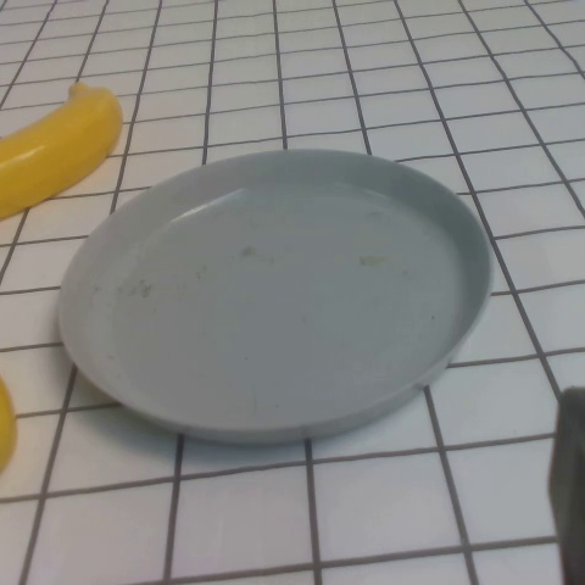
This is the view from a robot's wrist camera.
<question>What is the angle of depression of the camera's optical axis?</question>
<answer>41 deg</answer>
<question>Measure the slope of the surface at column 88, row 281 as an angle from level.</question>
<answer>55 deg</answer>
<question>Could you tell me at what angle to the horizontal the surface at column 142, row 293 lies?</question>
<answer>1 deg</answer>
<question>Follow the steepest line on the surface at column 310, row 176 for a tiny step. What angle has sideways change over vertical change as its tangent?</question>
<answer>38 deg</answer>
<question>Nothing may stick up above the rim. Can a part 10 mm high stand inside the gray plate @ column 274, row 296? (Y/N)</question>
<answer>Y</answer>
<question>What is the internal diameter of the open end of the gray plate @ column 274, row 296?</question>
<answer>177 mm</answer>
